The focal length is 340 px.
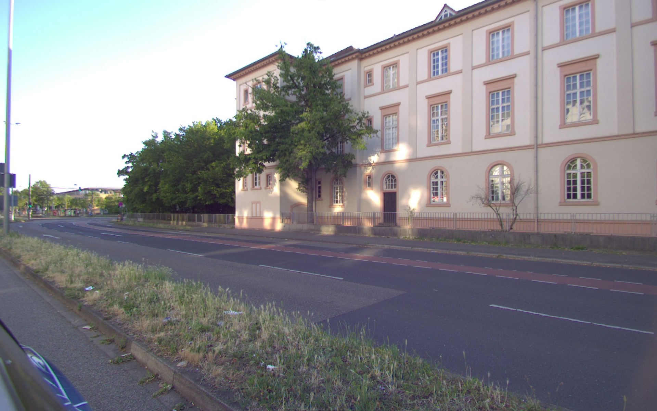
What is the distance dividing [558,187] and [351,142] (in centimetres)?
1145

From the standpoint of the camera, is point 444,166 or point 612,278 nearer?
point 612,278

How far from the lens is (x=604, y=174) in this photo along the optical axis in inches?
624

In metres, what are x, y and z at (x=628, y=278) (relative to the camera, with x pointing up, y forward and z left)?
(-1.73, 8.17, -7.29)

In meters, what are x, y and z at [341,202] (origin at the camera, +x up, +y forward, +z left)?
(0.15, 26.32, -1.41)

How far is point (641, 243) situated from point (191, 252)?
52.9 ft

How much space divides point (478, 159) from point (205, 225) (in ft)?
82.1

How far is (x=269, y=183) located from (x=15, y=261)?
17.6 metres

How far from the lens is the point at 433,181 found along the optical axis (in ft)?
71.1

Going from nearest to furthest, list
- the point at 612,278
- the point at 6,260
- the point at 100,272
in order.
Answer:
the point at 100,272 → the point at 612,278 → the point at 6,260

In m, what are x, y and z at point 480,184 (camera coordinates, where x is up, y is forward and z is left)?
(1.11, 19.57, -9.03)

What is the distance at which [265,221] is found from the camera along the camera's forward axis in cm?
2628

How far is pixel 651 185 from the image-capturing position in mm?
14805

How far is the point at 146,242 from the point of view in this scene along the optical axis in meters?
17.6

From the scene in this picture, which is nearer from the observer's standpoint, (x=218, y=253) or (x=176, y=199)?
(x=218, y=253)

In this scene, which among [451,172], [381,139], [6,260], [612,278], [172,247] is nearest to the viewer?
[612,278]

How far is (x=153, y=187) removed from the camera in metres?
40.8

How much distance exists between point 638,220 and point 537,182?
13.9 feet

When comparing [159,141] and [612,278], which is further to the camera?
[159,141]

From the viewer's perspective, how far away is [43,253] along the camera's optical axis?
33.9 feet

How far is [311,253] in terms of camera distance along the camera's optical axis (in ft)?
42.1

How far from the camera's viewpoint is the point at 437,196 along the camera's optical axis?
25.7 m

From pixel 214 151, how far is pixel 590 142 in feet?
104
